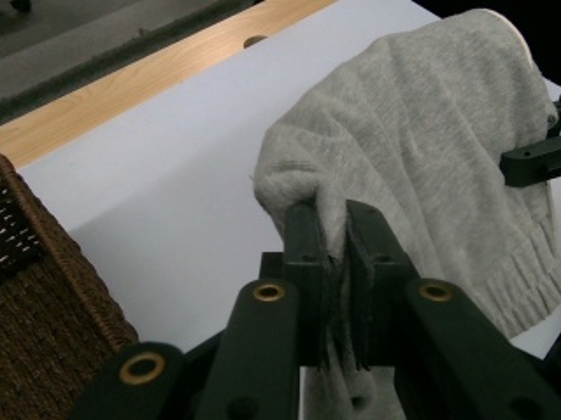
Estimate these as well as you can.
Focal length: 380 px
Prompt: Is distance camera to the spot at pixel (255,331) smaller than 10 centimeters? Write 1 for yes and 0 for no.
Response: 1

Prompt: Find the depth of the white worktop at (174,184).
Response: 41.5 centimeters

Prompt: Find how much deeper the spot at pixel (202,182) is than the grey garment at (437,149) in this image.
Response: 24.4 centimeters

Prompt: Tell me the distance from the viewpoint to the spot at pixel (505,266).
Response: 19.1 centimeters

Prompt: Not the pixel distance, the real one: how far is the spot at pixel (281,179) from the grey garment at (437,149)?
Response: 9.5 centimeters

